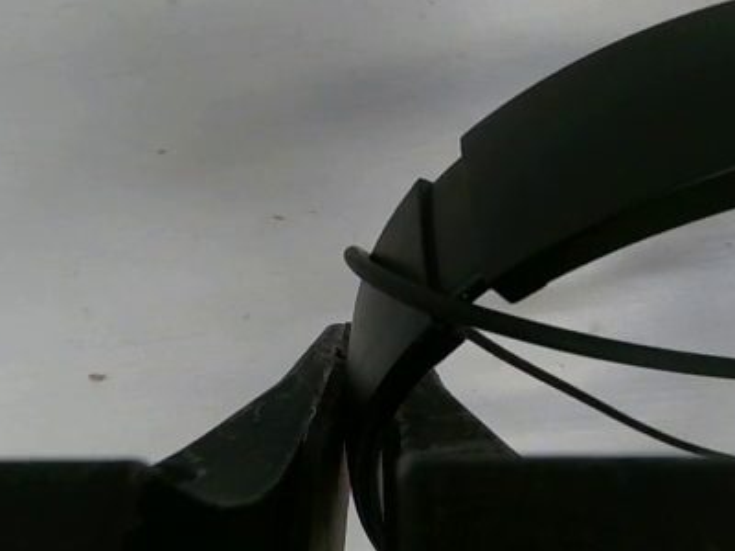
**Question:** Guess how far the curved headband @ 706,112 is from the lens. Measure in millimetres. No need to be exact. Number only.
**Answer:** 68

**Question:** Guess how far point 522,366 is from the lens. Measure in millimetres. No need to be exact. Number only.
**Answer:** 284

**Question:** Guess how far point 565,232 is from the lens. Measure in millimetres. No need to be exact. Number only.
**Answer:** 71

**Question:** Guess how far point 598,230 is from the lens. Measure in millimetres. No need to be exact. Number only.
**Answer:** 69

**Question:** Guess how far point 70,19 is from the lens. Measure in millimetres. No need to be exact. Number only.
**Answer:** 247

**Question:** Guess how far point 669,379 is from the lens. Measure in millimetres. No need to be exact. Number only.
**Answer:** 279

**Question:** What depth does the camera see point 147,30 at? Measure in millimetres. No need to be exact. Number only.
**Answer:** 246

